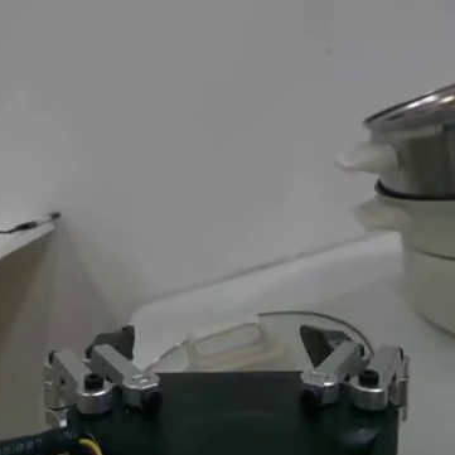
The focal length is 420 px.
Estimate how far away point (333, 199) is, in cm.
72.3
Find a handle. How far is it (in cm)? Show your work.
Pixel: (373, 158)
Endpoints: (337, 158), (396, 158)
Size in pixels = 396 - 337 = 59 px
Actual size: about 5.7 cm
Depth = focal length * actual size / size in pixels = 420 * 5.7 / 59 = 40.6 cm
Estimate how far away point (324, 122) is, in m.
0.692
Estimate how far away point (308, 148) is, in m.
0.705
